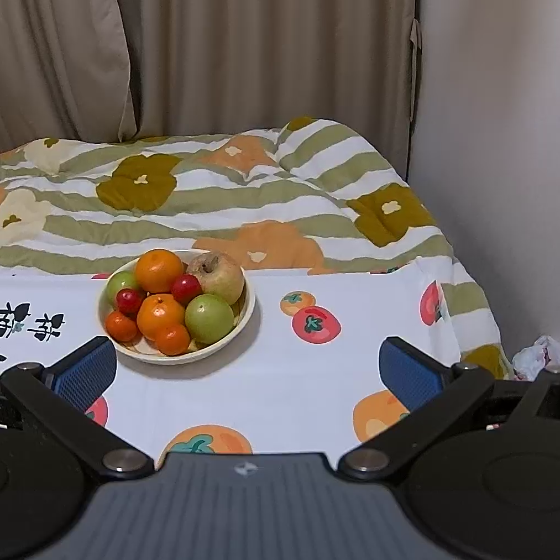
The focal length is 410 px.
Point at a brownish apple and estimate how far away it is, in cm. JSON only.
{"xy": [216, 274], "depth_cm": 47.9}
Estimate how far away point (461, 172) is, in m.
1.137
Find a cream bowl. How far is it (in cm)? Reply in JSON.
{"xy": [246, 317], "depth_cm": 46.3}
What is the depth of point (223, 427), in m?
0.384
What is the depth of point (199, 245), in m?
0.930
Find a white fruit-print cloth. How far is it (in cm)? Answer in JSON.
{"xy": [293, 384], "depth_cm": 42.5}
